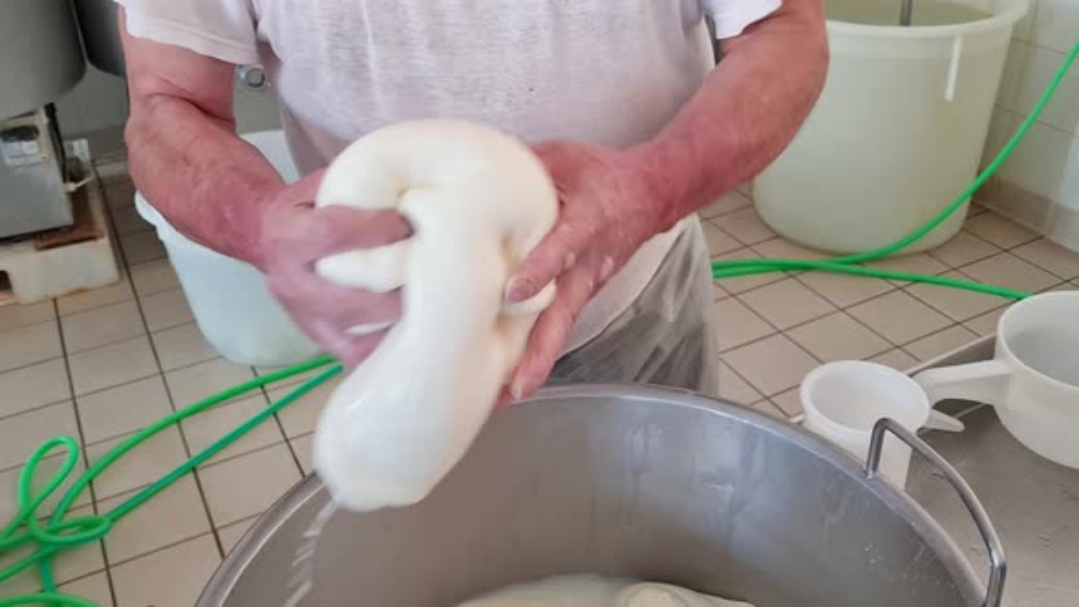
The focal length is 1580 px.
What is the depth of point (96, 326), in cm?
277.4
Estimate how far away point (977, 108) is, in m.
2.76
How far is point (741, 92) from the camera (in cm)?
135.1
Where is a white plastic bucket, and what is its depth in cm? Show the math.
Pixel: (235, 286)
Edges: (244, 136), (253, 364)
Apparent span = sqrt((253 - 244)**2 + (364 - 136)**2) = 228 px
True span ~ 37.0 cm
Depth = focal length * true span / apparent span = 1580 * 37.0 / 228 = 256.4 cm
